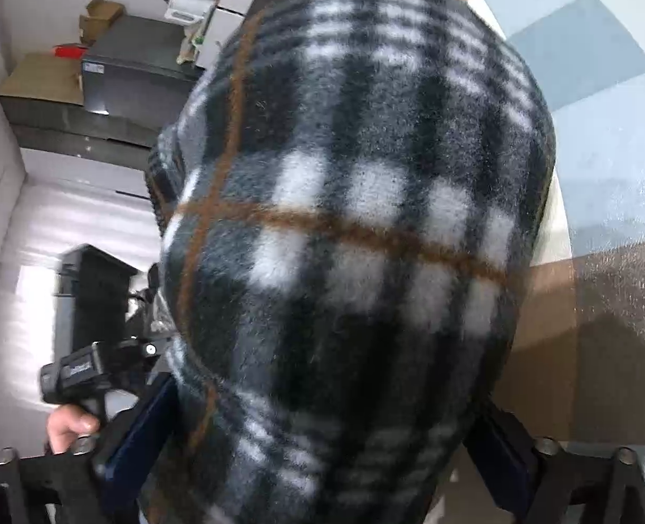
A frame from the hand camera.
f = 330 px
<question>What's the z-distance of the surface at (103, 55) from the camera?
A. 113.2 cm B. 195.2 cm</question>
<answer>A. 113.2 cm</answer>
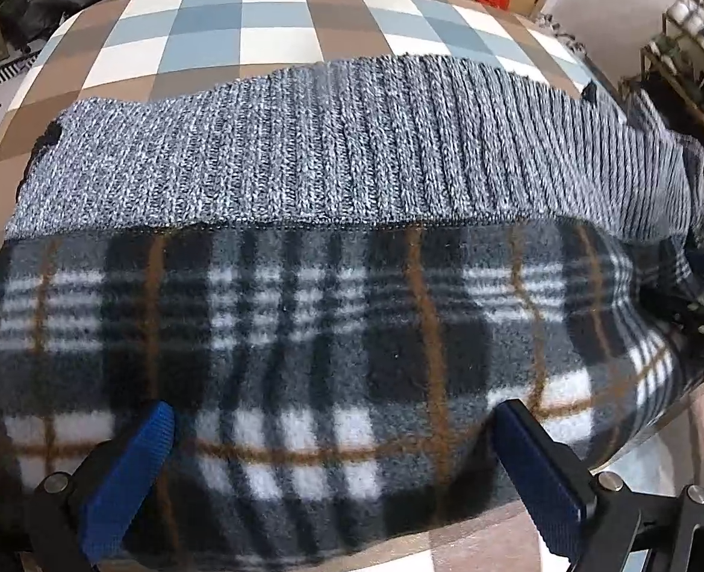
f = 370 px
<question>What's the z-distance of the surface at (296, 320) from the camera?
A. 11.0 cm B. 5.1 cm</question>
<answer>A. 11.0 cm</answer>
